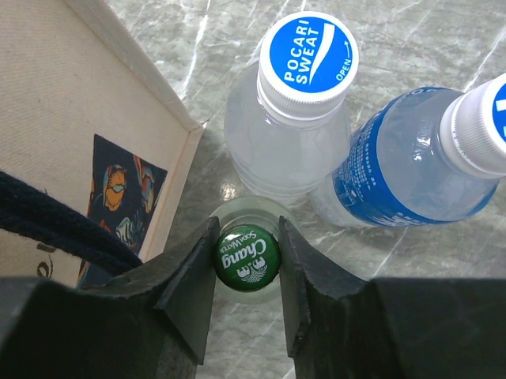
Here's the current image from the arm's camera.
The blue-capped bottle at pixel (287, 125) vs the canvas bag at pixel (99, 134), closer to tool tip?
blue-capped bottle
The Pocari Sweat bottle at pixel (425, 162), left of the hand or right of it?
right
